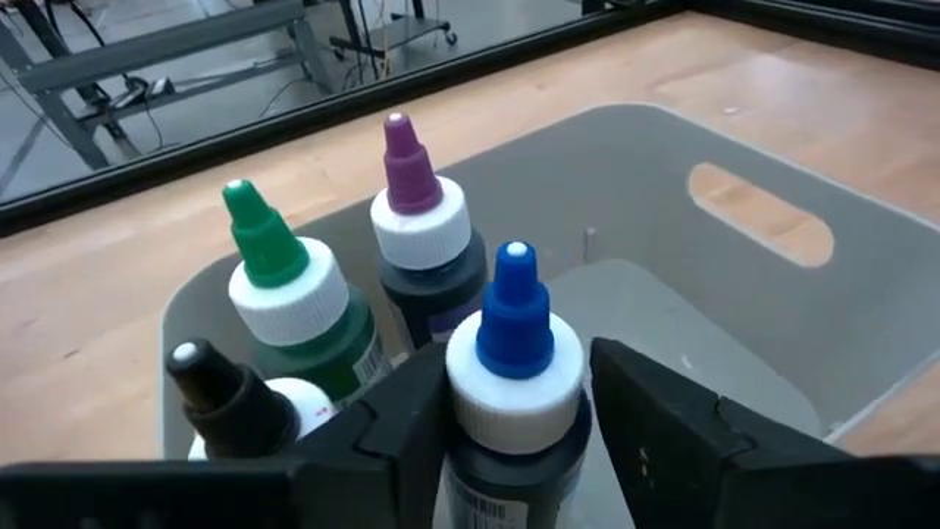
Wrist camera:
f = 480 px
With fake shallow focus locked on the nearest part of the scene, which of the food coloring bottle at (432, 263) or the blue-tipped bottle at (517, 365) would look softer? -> the food coloring bottle
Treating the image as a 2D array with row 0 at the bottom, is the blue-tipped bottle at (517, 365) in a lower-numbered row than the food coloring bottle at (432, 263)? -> yes
